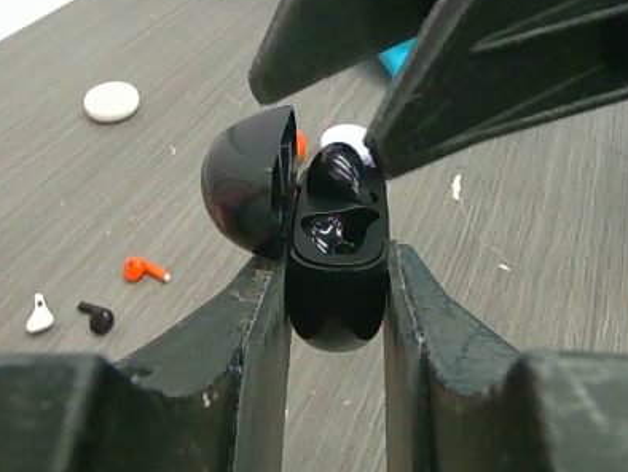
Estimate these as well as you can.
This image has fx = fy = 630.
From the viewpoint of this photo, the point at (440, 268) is 44 centimeters away.
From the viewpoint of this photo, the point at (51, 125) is 58 centimeters away.
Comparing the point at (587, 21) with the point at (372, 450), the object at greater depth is the point at (372, 450).
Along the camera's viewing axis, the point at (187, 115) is 59 centimeters out.
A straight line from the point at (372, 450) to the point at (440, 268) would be 14 centimeters long.
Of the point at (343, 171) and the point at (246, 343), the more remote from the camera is the point at (343, 171).
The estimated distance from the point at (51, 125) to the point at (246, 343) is 56 centimeters.
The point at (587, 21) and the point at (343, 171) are 7 centimeters apart.
